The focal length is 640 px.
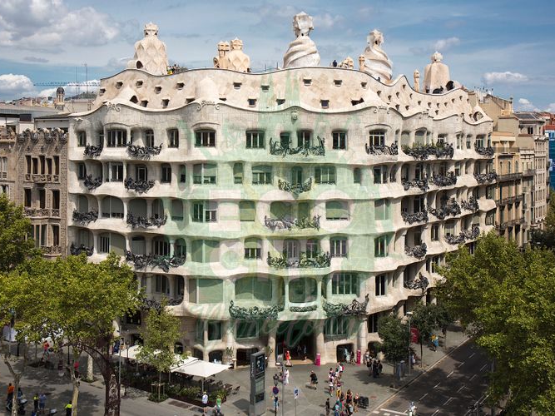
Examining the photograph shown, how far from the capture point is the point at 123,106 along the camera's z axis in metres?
66.1

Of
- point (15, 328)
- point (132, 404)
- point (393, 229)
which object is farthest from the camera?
point (393, 229)

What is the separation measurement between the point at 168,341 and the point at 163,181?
56.9 ft

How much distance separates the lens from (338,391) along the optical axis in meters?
55.6

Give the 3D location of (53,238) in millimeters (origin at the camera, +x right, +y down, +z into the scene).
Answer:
(-25950, 3520, 74557)

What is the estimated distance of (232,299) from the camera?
206 ft

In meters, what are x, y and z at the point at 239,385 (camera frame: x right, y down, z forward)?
(-3.58, 16.61, 60.05)

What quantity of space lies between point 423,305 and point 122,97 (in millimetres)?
38356

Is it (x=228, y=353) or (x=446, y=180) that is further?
(x=446, y=180)

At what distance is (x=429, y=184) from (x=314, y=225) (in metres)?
19.6

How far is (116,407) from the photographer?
49.2 m

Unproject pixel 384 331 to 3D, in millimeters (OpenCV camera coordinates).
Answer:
(10009, 11608, 60268)

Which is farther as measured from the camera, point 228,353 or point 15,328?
point 228,353

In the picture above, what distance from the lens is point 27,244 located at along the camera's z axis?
229ft

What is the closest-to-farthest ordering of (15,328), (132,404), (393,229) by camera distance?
(15,328) < (132,404) < (393,229)

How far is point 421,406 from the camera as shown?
181 feet

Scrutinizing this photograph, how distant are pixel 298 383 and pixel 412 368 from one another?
12.2 m

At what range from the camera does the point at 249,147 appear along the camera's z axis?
64201 millimetres

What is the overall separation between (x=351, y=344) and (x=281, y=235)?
1423 cm

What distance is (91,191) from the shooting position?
226 feet

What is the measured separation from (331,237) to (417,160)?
15.0 meters

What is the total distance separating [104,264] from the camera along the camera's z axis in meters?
52.6

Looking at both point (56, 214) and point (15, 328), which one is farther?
point (56, 214)
